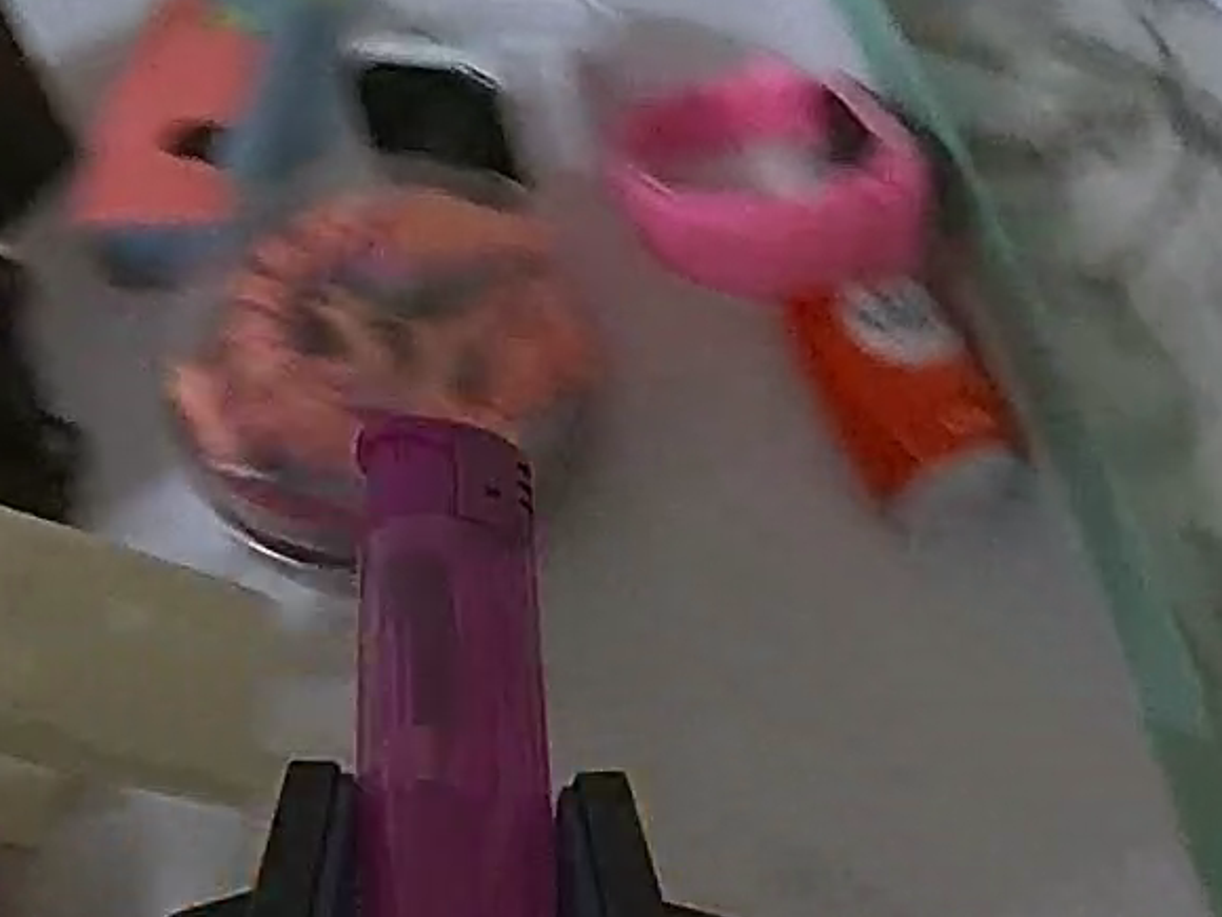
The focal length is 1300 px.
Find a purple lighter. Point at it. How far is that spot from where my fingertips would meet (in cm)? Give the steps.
Where the fingertips would meet: at (450, 820), depth ≈ 12.9 cm
Purple lighter: at (458, 800), depth ≈ 11.7 cm
Ahead = object depth - fingertip depth = 11.7 - 12.9 = -1.2 cm
Right of the fingertips ≈ 0.1 cm
Down from the fingertips ≈ -0.5 cm
Distance = √(ahead² + right² + down²) = √((-1.2)² + 0.1² + (-0.5)²) = 1.3 cm
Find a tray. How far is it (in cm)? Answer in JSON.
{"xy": [961, 781], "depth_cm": 17.9}
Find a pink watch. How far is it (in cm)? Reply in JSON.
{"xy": [810, 201], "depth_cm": 19.3}
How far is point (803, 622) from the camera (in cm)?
19.5
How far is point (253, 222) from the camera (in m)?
0.23
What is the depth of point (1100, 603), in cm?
18.9
